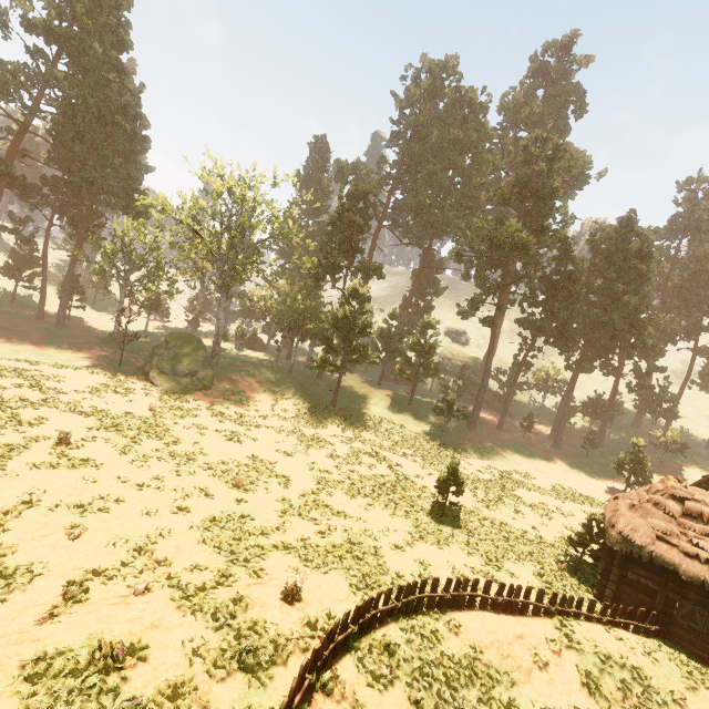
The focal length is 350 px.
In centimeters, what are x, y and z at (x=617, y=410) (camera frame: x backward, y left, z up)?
(-5769, -4281, -910)

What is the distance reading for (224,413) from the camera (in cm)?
3080

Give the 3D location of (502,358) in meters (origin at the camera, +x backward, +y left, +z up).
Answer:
(-78.00, -32.54, -0.85)

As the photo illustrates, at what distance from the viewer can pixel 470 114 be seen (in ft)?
176

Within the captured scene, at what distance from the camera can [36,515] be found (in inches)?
503

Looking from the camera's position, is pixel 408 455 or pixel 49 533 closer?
pixel 49 533

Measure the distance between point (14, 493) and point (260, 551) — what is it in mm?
9630

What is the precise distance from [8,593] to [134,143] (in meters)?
47.7

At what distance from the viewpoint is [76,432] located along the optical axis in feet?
63.9

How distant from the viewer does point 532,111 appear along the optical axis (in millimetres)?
54875

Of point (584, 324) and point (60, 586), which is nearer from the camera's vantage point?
point (60, 586)

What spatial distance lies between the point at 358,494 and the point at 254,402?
56.0 feet

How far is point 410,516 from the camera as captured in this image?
20.7 meters

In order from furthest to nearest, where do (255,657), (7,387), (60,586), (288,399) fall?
1. (288,399)
2. (7,387)
3. (60,586)
4. (255,657)

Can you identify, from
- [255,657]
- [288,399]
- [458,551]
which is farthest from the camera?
[288,399]

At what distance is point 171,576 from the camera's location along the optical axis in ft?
36.9

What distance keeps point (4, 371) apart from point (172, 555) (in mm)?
22508

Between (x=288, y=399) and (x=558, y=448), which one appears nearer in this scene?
(x=288, y=399)

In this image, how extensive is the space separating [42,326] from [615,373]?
74.0 m

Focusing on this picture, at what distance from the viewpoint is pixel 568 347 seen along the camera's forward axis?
42719mm

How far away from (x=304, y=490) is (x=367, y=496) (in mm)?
3992

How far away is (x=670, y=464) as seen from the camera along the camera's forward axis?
47469 mm

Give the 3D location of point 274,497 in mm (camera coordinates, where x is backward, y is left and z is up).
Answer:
(-19031, 4312, -7702)
